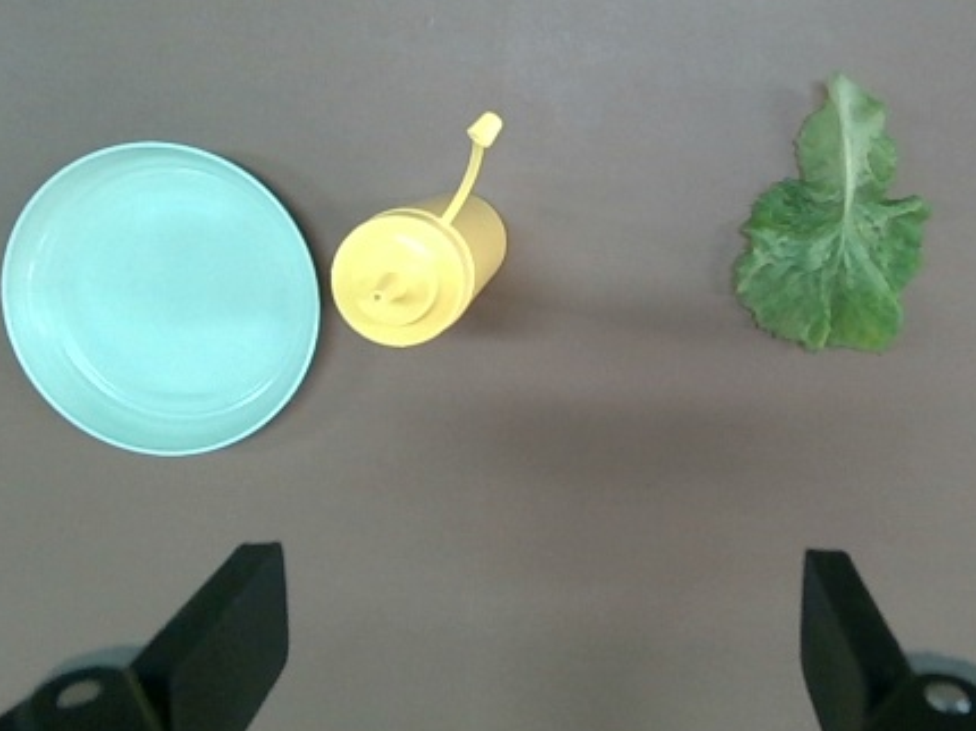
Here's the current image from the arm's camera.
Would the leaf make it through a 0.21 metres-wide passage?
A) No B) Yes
B

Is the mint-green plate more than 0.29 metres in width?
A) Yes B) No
B

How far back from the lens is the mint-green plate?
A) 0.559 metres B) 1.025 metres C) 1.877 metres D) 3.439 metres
A

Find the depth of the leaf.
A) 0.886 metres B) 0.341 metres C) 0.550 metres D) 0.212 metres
C

